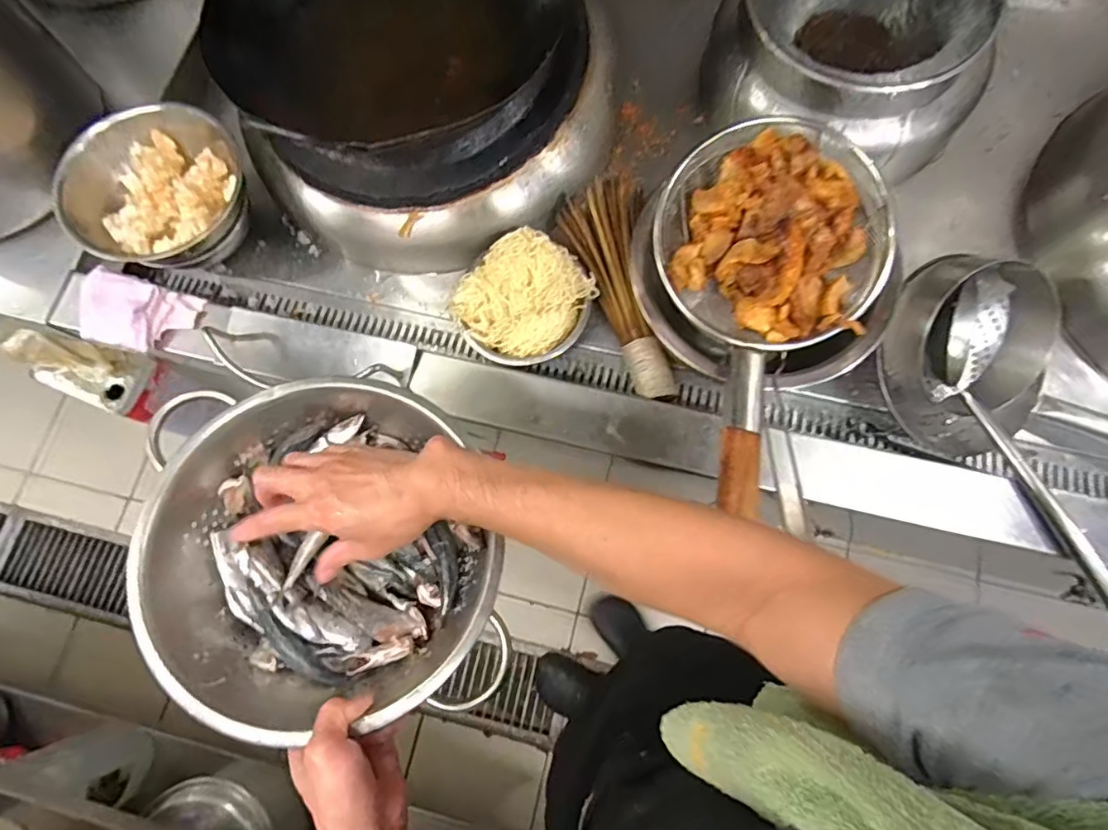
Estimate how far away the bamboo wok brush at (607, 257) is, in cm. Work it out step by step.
Edge pixels: (604, 176), (647, 399)
Physical size across the view ≈ 28.4 cm
Size in the image = sqrt((647 - 604)^2 + (399 - 176)^2) = 227 px
Focal length ≈ 570 px
Distance = focal length * physical size / size in the image = 570 * 28.4 / 227 = 71.3 cm
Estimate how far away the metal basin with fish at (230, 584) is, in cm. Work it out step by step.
Edge pixels: (125, 562), (503, 562)
Physical size across the view ≈ 30.9 cm
Size in the image = 503 - 125 = 378 px
Distance = focal length * physical size / size in the image = 570 * 30.9 / 378 = 46.6 cm
